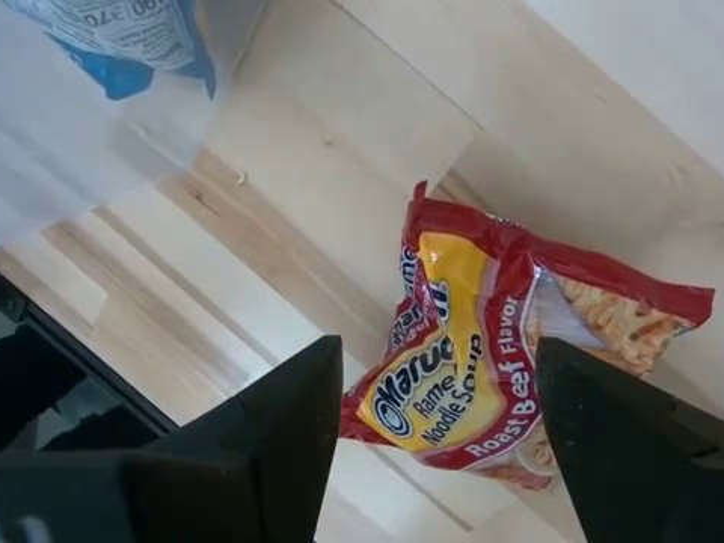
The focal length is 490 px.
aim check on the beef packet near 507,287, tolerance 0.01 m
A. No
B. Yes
A
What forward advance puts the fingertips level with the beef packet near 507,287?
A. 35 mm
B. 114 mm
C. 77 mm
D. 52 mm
D
